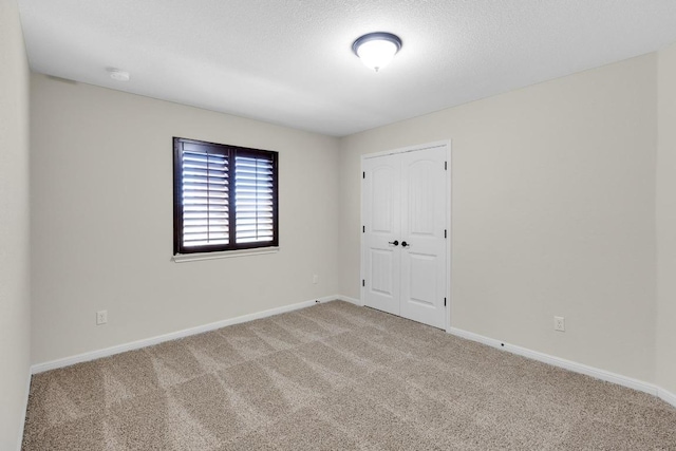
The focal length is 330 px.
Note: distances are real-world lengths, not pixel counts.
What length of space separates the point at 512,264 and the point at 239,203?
2.98m

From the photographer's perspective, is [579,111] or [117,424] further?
[579,111]

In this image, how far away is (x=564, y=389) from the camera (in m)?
2.49

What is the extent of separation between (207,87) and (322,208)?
229 cm

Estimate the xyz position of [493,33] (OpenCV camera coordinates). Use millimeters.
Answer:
(988, -1220, 2117)

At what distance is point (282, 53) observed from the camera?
240cm

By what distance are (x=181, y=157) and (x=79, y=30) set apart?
1459 millimetres

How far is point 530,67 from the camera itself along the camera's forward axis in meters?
2.61

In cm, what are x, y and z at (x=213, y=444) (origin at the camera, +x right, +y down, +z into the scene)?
(-70, 124, 189)

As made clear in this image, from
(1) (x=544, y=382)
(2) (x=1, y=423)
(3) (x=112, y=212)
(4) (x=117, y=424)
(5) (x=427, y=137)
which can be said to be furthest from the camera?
(5) (x=427, y=137)

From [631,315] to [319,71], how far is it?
3048 millimetres

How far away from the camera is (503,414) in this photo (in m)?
2.18

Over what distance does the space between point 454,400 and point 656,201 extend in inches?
80.1

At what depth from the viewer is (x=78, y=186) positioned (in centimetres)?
290

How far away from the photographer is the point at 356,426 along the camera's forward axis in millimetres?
2055

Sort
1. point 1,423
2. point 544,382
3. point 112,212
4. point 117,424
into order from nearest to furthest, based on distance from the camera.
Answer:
point 1,423
point 117,424
point 544,382
point 112,212

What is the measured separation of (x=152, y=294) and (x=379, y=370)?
2.33 metres

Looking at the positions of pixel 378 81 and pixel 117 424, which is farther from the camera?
pixel 378 81

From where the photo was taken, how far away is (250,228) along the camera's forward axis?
4055mm

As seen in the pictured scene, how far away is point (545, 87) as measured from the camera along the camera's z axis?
2900mm

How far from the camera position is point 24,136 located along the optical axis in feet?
7.35

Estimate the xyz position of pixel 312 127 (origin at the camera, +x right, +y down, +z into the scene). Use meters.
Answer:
(-0.34, -1.30, 4.43)

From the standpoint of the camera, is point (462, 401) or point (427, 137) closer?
point (462, 401)
